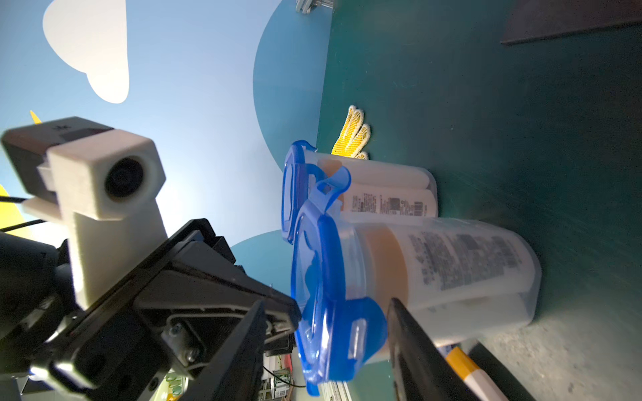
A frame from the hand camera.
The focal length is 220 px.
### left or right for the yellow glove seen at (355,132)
Looks like right.

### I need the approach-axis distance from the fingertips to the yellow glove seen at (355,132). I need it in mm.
349 millimeters forward.

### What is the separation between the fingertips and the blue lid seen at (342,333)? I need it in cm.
My estimate: 1.2 centimeters.

